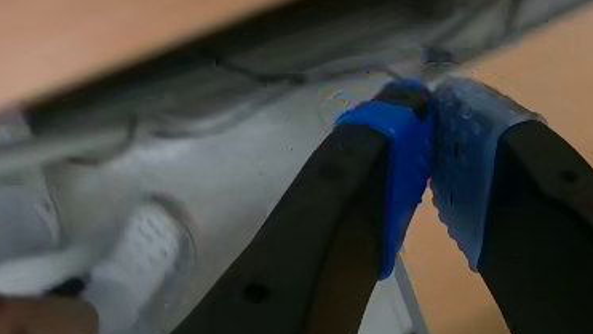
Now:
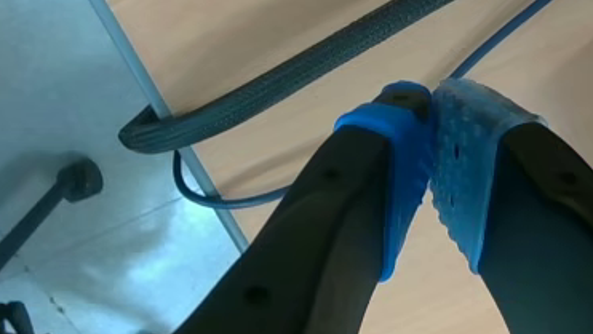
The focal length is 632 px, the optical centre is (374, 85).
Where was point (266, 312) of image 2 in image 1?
on the gripper
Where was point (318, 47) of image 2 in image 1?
out of view
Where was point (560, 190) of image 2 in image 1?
on the gripper
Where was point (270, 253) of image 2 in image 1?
on the gripper
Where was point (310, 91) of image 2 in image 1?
out of view
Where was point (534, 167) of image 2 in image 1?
on the gripper
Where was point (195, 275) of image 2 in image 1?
out of view
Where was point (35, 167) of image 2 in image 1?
out of view
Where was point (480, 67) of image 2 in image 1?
out of view
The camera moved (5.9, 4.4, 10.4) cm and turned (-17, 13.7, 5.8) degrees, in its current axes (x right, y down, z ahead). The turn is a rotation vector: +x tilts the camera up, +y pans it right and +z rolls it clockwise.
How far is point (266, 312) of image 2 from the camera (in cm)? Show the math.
Match in image 1: it moves with the camera, so can't triangulate
Estimated depth: about 6.6 cm
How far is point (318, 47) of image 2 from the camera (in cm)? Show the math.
Match in image 1: out of view, so can't triangulate
Estimated depth: about 29.8 cm
